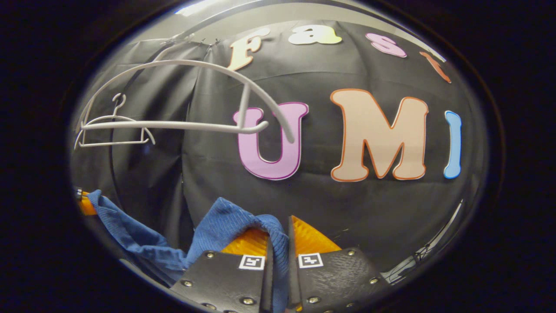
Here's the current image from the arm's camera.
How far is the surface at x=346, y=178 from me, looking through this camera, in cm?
38.9 centimetres
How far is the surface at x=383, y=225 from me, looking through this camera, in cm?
34.3 centimetres
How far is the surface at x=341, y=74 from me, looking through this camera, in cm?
34.5 centimetres
